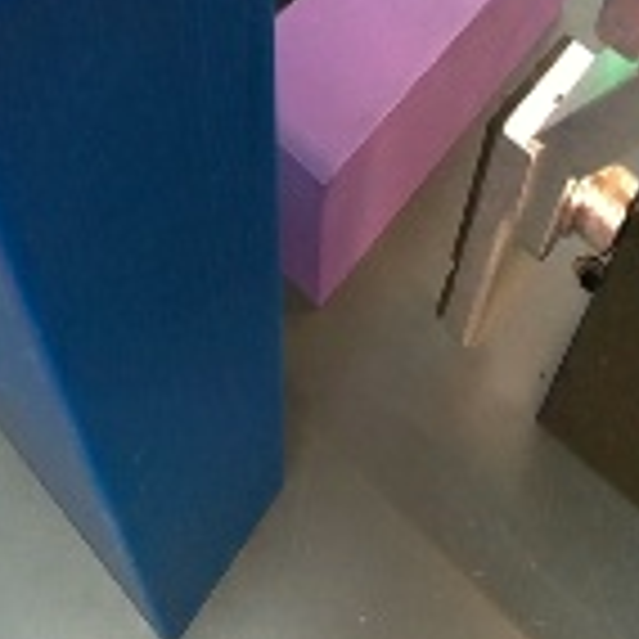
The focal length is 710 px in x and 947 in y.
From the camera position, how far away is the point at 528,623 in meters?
0.125

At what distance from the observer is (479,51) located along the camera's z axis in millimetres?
157

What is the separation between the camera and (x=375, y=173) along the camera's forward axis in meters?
0.140

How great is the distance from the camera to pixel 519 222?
0.122 m

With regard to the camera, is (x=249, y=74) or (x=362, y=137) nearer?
(x=249, y=74)

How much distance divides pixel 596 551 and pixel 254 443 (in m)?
0.065

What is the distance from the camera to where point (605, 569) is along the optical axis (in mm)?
129

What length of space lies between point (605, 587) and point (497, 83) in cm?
9.3

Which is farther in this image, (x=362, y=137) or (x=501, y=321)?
(x=501, y=321)

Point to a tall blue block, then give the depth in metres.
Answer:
[29, 128], 0.046 metres

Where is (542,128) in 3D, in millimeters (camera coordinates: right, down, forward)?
(35, -23, 112)

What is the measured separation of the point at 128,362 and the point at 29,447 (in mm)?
49

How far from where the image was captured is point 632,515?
13.3 cm

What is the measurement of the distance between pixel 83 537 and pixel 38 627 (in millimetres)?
13

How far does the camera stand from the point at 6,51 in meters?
0.042

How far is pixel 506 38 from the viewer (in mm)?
166

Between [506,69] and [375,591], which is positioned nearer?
[375,591]

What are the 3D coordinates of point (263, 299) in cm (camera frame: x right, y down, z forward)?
(-0.7, -0.2, 8.9)
